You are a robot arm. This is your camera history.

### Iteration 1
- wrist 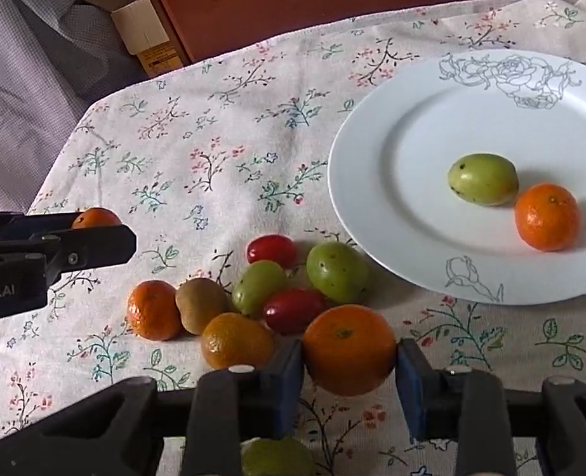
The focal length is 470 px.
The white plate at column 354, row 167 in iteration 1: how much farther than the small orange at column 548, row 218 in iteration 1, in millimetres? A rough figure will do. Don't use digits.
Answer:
Eighty-one millimetres.

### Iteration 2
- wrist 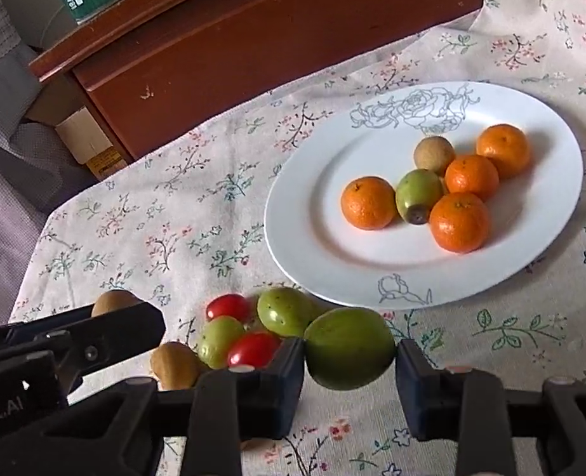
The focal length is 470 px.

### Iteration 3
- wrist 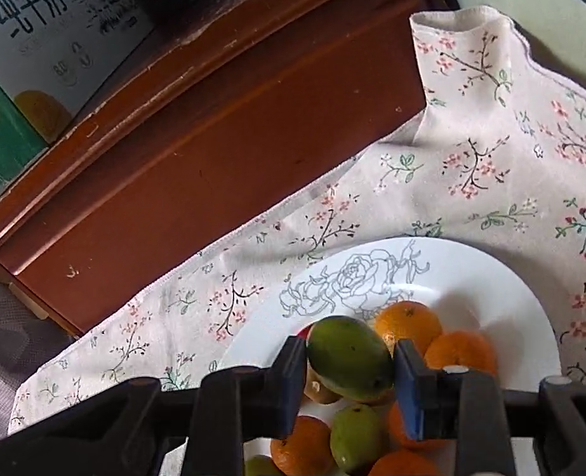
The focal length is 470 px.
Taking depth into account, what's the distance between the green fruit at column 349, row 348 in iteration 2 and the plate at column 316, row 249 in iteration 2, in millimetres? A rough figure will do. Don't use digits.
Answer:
One hundred fifty millimetres.
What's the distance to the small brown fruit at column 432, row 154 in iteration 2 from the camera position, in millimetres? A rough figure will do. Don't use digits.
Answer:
Two hundred seventy-two millimetres.
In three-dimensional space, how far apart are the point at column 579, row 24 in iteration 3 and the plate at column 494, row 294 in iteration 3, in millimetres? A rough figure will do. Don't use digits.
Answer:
One hundred thirty-eight millimetres.
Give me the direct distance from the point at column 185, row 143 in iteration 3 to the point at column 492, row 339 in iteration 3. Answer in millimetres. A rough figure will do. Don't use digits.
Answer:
Two hundred fifty millimetres.
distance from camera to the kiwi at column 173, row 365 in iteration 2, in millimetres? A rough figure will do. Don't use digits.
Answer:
Two hundred fifty-three millimetres.
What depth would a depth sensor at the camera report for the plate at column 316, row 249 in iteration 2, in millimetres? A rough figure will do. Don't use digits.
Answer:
Two hundred eighty-one millimetres.
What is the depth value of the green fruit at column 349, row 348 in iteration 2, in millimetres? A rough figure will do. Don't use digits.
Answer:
One hundred thirty-three millimetres.
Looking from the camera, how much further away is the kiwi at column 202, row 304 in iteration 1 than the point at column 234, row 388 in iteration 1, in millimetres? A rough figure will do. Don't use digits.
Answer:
One hundred forty-four millimetres.
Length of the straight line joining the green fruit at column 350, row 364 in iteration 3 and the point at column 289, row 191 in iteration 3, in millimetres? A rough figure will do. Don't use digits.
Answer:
Two hundred fifty-five millimetres.
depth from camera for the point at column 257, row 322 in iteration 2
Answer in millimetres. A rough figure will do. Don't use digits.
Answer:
Two hundred seventy-five millimetres.
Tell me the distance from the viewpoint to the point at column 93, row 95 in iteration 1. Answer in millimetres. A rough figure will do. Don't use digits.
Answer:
Six hundred seven millimetres.
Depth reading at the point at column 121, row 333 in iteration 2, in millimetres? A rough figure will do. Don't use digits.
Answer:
One hundred forty-four millimetres.
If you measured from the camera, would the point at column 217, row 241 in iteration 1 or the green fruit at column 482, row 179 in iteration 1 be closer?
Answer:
The green fruit at column 482, row 179 in iteration 1.
